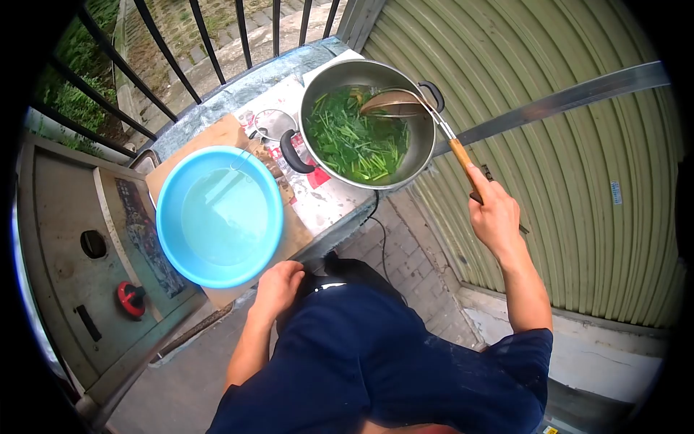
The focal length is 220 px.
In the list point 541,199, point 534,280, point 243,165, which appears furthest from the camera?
point 541,199

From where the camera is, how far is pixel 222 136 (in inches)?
21.84

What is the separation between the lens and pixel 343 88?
1.822 ft

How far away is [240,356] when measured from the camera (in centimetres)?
33.4

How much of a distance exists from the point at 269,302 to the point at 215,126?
1.745 ft

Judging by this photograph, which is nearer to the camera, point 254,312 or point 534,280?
point 534,280

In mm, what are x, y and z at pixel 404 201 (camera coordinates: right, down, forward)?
(372, -83, 1627)

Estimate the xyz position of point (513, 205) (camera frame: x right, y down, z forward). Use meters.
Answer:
(0.259, -0.011, 0.295)

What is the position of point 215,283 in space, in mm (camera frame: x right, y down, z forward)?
(-341, 173, 449)

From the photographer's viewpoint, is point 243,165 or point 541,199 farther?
point 541,199

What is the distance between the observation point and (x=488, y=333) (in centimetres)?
164.2

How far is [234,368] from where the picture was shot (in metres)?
0.326

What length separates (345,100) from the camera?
55.8cm

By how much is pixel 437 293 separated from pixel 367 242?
798mm

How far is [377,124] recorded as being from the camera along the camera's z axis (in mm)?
575

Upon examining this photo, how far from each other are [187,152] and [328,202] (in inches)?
18.96

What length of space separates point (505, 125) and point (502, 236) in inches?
10.73

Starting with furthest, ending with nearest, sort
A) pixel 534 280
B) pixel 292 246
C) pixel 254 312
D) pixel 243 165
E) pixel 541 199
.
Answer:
pixel 541 199, pixel 292 246, pixel 243 165, pixel 254 312, pixel 534 280

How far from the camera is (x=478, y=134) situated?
0.473m

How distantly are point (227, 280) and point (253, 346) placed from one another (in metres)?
0.190

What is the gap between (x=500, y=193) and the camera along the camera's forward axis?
30.5 cm

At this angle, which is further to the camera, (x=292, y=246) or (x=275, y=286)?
(x=292, y=246)

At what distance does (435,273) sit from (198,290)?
65.99 inches
